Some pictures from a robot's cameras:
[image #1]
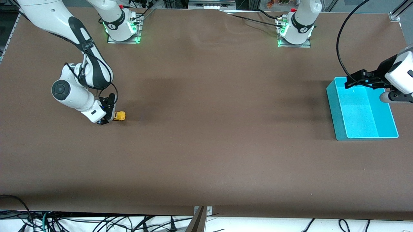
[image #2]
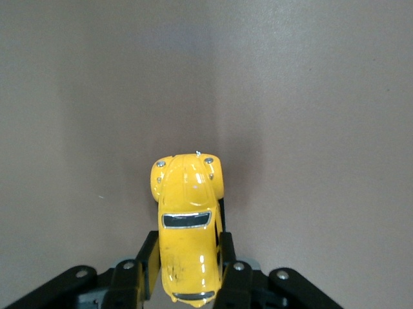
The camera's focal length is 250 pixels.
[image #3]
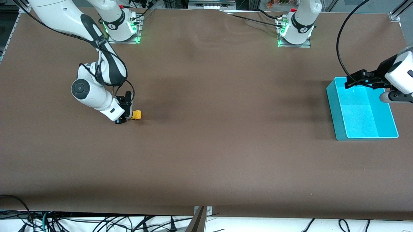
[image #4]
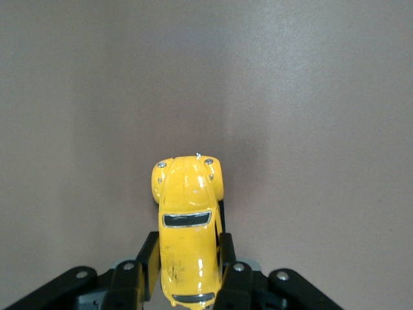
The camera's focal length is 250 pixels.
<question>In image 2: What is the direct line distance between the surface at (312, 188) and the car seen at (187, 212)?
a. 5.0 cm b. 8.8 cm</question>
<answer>b</answer>
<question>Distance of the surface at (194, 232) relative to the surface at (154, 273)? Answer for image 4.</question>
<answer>3.1 cm.</answer>
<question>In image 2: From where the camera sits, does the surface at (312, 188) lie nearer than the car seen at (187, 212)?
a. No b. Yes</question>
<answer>a</answer>
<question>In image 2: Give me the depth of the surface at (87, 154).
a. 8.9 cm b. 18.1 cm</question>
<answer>b</answer>
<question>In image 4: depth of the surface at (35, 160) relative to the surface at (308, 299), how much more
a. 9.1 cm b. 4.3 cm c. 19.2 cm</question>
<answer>a</answer>
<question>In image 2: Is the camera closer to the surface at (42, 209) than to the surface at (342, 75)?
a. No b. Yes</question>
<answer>a</answer>
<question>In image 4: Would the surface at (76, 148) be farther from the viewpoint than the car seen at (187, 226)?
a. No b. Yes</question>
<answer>b</answer>
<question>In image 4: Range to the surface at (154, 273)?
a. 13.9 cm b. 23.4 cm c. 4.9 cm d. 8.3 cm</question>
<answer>a</answer>
